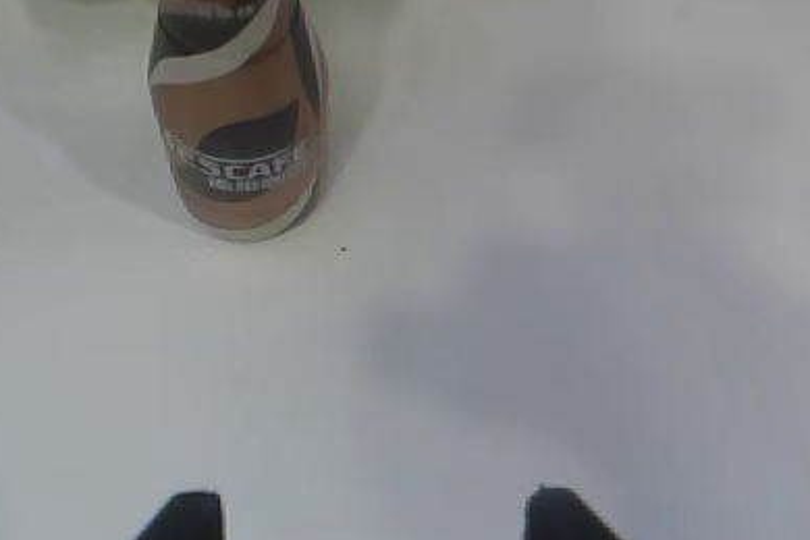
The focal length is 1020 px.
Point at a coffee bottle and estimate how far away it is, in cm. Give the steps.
Pixel: (237, 77)
Edges: (157, 36), (312, 32)
Span in the image = √((312 - 157)² + (36 - 32)²) = 155 px
Physical span ≈ 4.7 cm
Depth = focal length · physical span / span in the image = 1020 · 4.7 / 155 = 30.9 cm
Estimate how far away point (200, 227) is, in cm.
38.6
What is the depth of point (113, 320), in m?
0.37
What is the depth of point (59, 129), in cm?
40.0
